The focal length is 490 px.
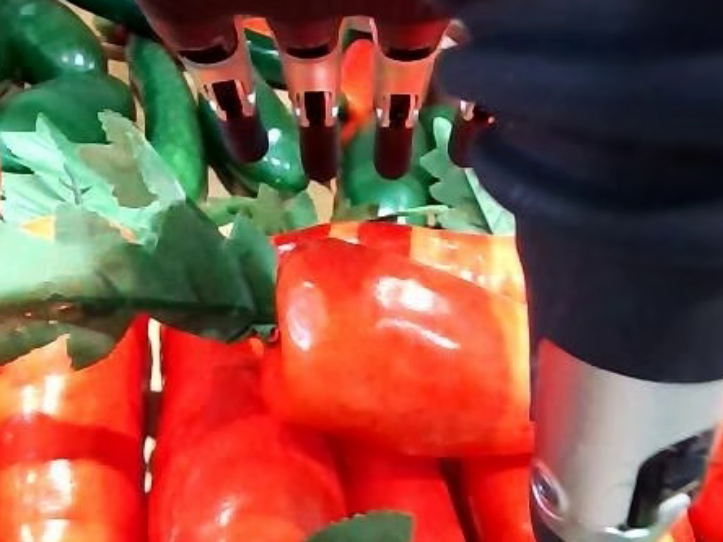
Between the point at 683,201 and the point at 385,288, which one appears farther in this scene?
the point at 385,288

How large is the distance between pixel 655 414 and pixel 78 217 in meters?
0.14

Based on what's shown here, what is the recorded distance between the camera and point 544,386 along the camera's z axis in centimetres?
8.0

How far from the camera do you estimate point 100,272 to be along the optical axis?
0.12 m

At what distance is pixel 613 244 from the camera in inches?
2.35

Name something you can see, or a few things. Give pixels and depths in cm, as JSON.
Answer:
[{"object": "short orange-red carrot", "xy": [396, 340], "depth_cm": 10.8}]

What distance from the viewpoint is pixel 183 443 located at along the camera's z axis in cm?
12.5

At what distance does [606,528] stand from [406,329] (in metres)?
0.05

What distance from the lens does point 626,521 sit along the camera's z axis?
0.08 meters

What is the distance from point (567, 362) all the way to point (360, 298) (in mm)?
49

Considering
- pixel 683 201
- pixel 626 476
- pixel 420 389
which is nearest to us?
pixel 683 201

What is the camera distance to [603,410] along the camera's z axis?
7.3 cm

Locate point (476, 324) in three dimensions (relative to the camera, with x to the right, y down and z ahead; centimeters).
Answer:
(2.7, 1.3, 11.4)

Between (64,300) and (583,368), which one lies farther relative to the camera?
(64,300)

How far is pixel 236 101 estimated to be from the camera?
137 mm

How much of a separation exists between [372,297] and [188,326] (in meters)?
0.06

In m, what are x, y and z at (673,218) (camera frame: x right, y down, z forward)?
(0.035, -0.006, 0.055)

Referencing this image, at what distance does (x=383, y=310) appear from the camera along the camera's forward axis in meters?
0.11
